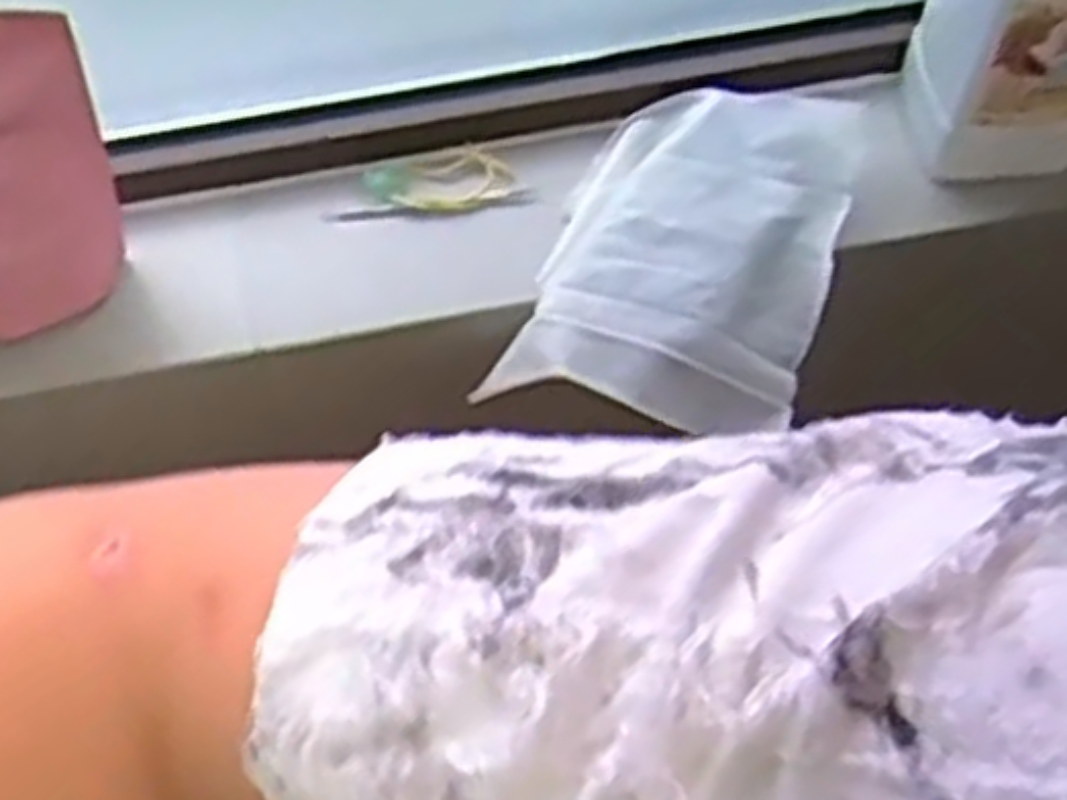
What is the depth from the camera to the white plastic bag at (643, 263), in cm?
77.9
